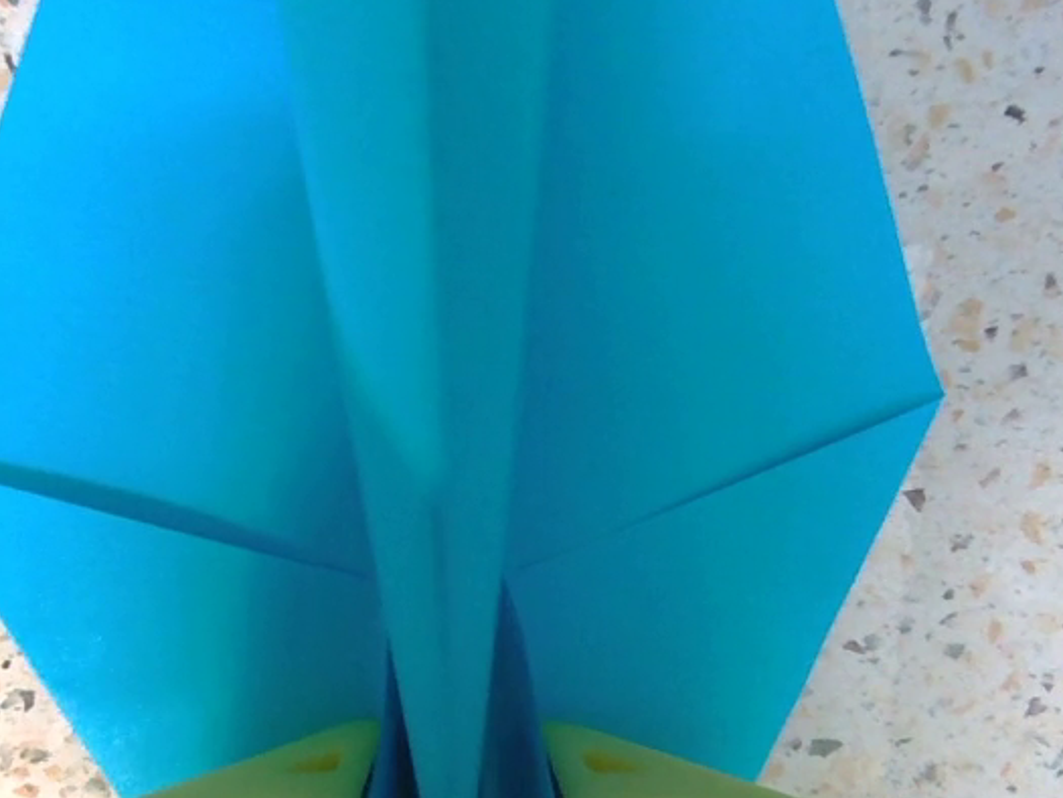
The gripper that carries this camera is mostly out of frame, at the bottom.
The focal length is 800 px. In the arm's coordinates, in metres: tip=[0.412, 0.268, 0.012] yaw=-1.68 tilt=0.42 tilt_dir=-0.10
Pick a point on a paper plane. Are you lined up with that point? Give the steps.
Paper plane: pixel (185, 359)
Going straight down, the gripper lands at: (460, 760)
Offset right in the picture ≈ -0.028 m
Offset up in the picture ≈ 0.046 m
Picture right, in the arm's axes = (cos(yaw), sin(yaw)) = (cos(-1.68), sin(-1.68)) = (-0.109, -0.994)
Picture up, in the arm's axes = (-sin(yaw), cos(yaw)) = (0.994, -0.109)
Move = offset right × picture right + offset up × picture up = -0.028 × (-0.109, -0.994) + 0.046 × (0.994, -0.109) = (0.049, 0.023) m
Goal = tip + move = (0.412, 0.268) + (0.049, 0.023) = (0.461, 0.291) m
Length of the move = √(0.049² + 0.023²) = 0.054 m
Lined up (within 0.02 m)? 0.054 ≥ 0.02, so no
